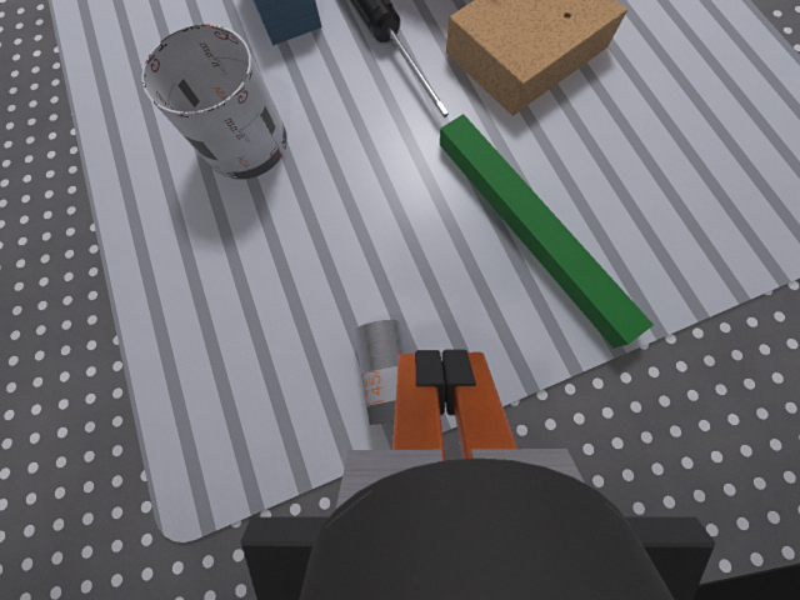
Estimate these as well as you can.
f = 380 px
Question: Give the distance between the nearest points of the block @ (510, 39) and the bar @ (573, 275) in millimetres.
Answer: 34

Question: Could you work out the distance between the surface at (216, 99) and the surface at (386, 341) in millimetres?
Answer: 199

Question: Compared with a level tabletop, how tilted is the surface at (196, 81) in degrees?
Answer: 90

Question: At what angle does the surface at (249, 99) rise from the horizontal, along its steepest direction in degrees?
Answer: 90

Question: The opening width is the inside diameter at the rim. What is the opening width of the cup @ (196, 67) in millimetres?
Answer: 56

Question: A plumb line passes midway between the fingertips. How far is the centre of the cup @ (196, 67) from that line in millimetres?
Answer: 198

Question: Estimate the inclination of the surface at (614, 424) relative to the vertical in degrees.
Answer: 90

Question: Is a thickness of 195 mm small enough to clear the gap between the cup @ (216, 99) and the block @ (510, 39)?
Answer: No.

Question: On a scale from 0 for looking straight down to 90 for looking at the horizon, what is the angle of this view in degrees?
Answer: 15

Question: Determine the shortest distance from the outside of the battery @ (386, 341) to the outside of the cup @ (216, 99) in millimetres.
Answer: 126

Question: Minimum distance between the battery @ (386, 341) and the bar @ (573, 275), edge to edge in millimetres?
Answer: 89

